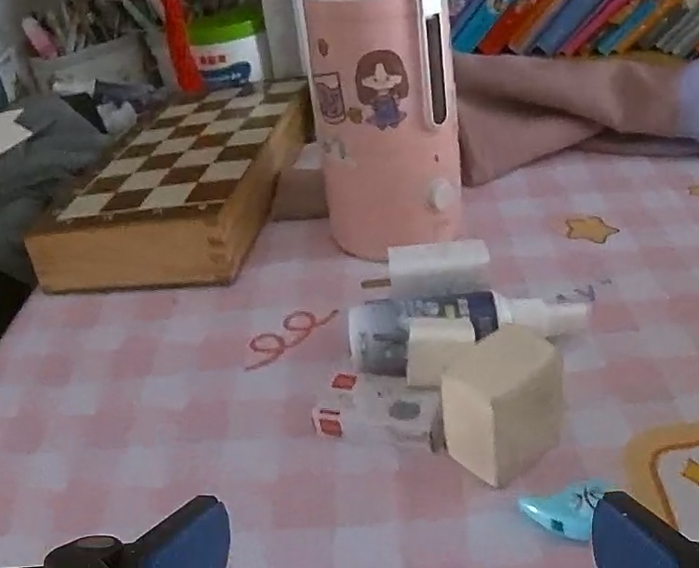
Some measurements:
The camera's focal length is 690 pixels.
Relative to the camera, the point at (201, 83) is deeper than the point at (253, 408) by 28.8 cm.
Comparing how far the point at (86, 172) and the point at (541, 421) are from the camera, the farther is the point at (86, 172).
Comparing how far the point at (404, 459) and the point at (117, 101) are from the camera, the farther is the point at (117, 101).
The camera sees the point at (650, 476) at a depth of 26.4 cm.
